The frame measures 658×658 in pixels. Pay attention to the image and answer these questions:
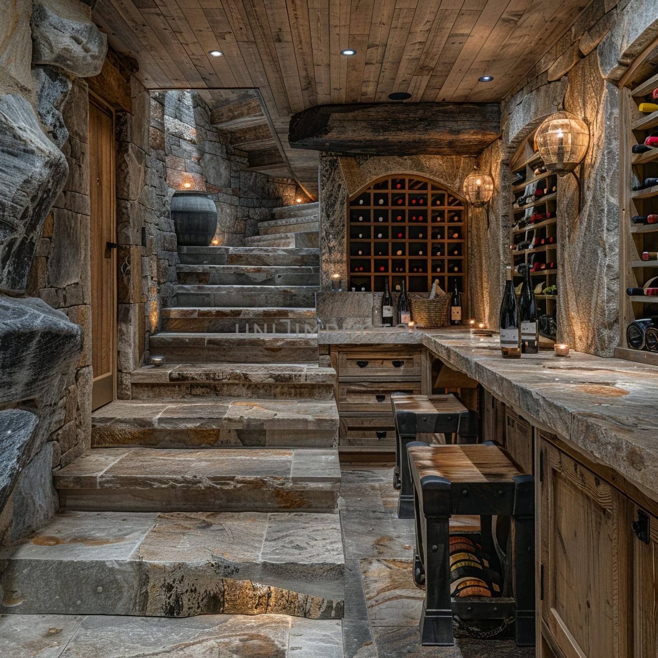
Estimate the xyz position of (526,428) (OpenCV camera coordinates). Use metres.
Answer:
(0.92, 0.47, 2.87)

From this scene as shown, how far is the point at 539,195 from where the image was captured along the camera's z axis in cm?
369

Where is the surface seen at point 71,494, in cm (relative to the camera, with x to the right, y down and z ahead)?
(-119, 76, 284)

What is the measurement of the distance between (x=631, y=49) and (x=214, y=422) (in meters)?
2.62

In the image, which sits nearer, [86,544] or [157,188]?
[86,544]

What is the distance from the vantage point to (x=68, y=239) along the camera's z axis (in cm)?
294

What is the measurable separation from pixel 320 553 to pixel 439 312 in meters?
2.88

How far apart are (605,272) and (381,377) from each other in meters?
2.03

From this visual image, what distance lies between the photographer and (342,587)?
2.34m

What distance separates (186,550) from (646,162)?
2518 mm

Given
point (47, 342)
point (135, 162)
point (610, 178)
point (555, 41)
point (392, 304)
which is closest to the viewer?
point (47, 342)

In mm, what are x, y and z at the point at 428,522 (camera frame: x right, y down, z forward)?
(340, 661, 2094)

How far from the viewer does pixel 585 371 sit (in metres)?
2.24

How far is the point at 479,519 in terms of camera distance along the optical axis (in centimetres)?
340

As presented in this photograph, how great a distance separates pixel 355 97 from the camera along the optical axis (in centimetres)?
433

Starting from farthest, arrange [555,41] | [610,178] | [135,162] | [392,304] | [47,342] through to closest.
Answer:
[392,304] > [135,162] > [555,41] > [610,178] > [47,342]

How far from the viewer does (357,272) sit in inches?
207

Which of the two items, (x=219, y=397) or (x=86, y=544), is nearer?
(x=86, y=544)

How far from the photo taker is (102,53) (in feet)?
8.74

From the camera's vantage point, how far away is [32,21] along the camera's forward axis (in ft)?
7.63

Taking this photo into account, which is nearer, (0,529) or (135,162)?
(0,529)

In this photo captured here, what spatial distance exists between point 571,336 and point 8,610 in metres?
2.85

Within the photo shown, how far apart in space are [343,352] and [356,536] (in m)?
1.63
